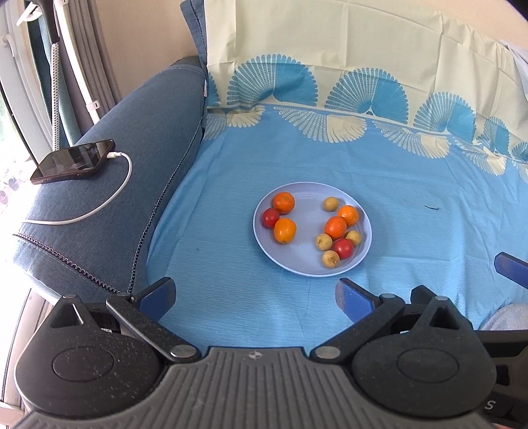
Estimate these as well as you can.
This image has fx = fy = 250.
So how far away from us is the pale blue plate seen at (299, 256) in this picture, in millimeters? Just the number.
373
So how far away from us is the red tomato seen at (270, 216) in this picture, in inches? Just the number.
15.6
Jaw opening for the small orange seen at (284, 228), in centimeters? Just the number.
3.5
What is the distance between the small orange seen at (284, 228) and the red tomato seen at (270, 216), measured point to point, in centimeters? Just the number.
3.5
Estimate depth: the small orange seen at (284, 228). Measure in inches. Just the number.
14.8
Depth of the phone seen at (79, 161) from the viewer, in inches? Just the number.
11.2
